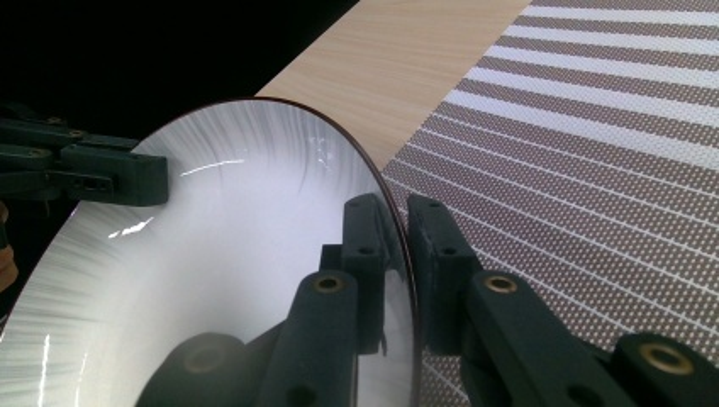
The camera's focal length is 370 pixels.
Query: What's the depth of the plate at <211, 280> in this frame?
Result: Approximately 16.7 cm
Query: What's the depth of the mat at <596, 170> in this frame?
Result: Approximately 16.1 cm
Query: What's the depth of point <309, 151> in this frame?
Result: Approximately 14.9 cm
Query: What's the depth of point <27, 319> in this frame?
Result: Approximately 16.1 cm
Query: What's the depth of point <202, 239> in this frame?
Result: Approximately 17.3 cm
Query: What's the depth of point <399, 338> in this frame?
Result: Approximately 8.8 cm
